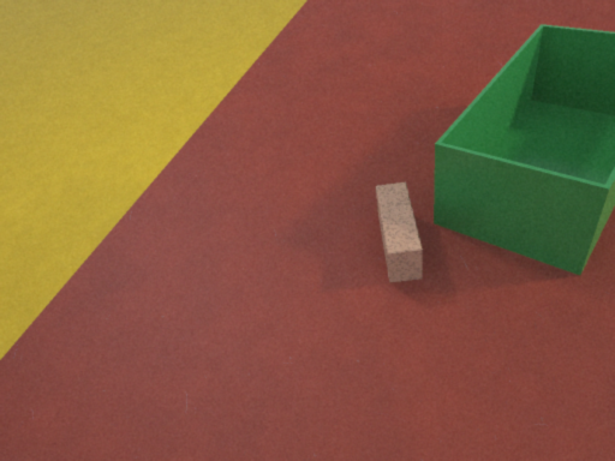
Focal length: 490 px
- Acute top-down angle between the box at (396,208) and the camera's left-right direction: 90 deg
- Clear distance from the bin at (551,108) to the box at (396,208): 19 millimeters
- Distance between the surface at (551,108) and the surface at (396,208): 234 millimeters
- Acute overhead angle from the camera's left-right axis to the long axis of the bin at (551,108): 52 deg
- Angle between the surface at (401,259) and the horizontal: 90 deg
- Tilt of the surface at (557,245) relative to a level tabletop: 90 deg
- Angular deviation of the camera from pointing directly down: 47 deg
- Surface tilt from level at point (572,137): 0 deg
